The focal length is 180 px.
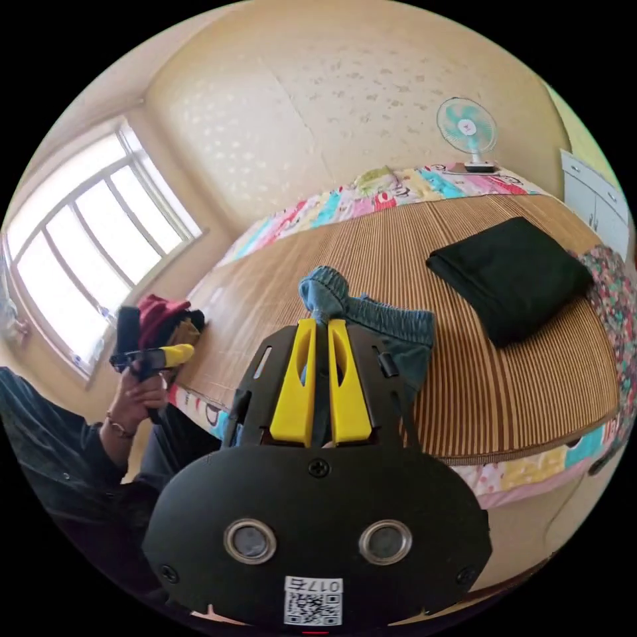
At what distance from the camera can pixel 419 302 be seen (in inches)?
11.83

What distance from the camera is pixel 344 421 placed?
6.3 cm

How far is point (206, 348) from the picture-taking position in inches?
21.12

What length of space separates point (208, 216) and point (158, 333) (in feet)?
5.481

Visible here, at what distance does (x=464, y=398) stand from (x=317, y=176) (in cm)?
158.4

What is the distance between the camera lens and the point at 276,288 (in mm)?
567

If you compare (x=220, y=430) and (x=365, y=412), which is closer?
(x=365, y=412)

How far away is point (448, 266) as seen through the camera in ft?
0.971

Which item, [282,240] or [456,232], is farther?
[282,240]

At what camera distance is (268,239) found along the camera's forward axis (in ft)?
3.308

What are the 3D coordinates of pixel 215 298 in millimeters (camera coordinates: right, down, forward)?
(-480, -123, 786)

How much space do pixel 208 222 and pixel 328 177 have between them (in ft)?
4.172

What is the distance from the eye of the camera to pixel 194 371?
0.486 meters

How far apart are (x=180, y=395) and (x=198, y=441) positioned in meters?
0.149

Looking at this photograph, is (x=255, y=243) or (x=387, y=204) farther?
(x=255, y=243)

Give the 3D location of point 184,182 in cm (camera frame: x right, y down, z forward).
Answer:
(-138.8, -146.8, 126.9)

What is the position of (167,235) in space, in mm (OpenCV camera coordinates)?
(-1518, -903, 1368)

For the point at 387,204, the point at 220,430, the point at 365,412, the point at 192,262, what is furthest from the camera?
the point at 192,262

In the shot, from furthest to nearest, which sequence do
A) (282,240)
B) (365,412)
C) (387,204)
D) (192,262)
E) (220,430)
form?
(192,262)
(282,240)
(387,204)
(220,430)
(365,412)

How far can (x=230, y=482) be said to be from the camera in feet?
0.125

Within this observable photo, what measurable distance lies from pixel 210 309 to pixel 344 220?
2.282 feet

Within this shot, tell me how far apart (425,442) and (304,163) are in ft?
5.446

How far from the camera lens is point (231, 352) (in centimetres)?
45.8
